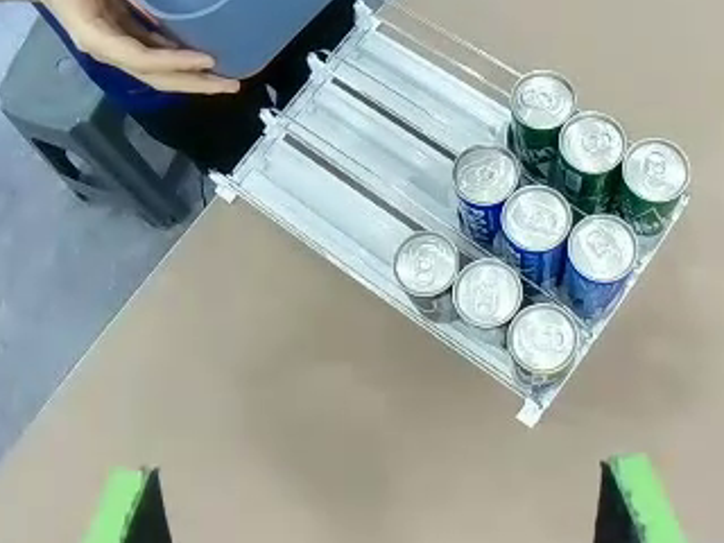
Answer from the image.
Prompt: What depth does the camera see the spot at column 673, row 265 at in metres?
Response: 0.697

Prompt: Please tell me the depth of the spot at column 516, row 392 as seen from the camera. I need it in metres.
Response: 0.687

Prompt: How long would a straight line from the spot at column 673, row 265 to the spot at column 516, row 392 be in metres?
Response: 0.182

Prompt: Depth estimate for the spot at column 426, row 12, please. I need it in metres.
Response: 0.809

Prompt: In this picture, how far from the camera is the spot at column 66, row 16 in metres?
Response: 0.502

Prompt: Quick one: depth of the spot at column 225, row 388 in metres?
Response: 0.749

Prompt: In this photo, does the spot at column 632, row 383 lie less than 0.97m from the point the shot was taken from?
Response: yes

